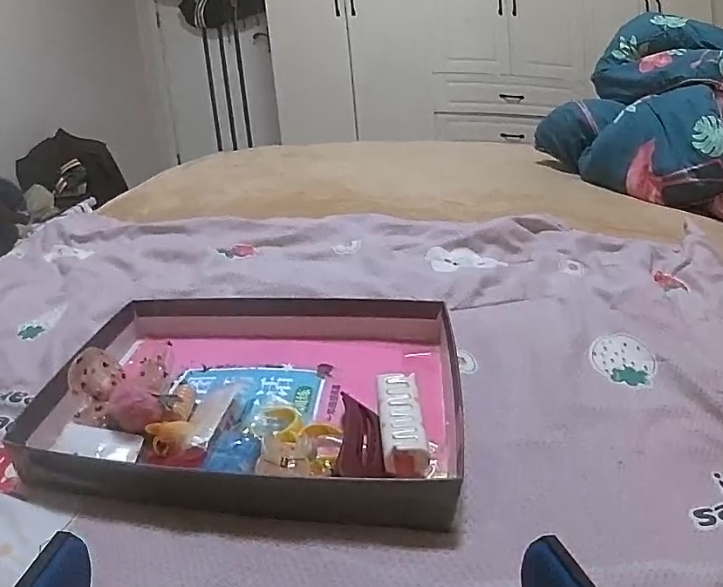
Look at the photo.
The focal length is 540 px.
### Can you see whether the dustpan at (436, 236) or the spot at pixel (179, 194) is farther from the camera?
I can't see the dustpan here.

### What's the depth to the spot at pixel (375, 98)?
262.0 cm from the camera.

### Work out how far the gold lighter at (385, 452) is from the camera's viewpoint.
There isn't a gold lighter in this view.

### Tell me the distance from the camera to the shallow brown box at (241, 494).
That's 28.0 cm.

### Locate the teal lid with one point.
I don't see a teal lid.

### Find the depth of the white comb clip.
32.0 cm.

